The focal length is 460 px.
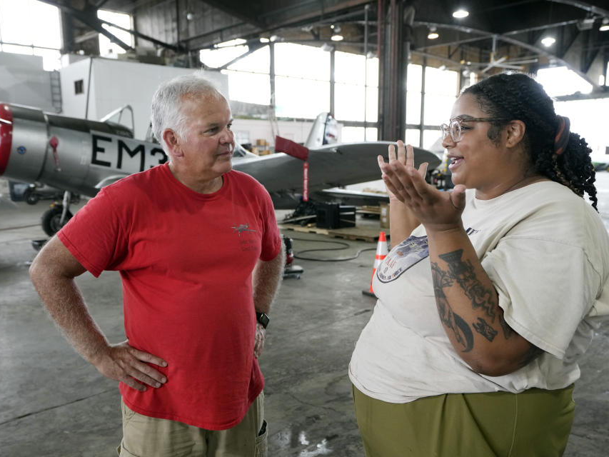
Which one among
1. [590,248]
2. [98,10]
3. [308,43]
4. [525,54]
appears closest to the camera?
[590,248]

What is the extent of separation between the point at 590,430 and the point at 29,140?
6480 mm

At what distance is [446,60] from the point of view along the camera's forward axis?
84.7ft

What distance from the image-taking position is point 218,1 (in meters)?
13.9

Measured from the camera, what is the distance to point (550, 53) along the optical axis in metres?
18.7

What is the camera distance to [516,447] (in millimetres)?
1046

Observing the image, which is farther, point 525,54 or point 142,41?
point 525,54

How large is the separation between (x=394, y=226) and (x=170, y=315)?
2.33ft

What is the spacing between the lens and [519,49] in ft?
93.7

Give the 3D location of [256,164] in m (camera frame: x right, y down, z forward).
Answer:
(-0.73, -0.97, 7.08)

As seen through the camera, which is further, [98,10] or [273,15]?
[98,10]

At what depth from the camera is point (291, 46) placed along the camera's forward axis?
2232 cm

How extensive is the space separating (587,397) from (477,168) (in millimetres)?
2192

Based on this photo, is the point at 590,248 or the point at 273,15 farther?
the point at 273,15

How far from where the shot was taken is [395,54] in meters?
9.56

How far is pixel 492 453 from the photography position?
1044 millimetres

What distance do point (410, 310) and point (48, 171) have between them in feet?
20.8

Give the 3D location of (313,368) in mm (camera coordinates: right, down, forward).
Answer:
(55, 904, 2993)

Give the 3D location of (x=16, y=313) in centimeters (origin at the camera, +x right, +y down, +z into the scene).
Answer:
(-258, 76, 414)

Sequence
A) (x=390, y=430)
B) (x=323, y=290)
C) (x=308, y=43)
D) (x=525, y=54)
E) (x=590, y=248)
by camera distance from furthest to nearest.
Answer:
(x=525, y=54) → (x=308, y=43) → (x=323, y=290) → (x=390, y=430) → (x=590, y=248)

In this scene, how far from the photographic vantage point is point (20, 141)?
5891mm

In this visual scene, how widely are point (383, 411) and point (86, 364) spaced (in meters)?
2.46

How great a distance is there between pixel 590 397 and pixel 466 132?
2254 millimetres
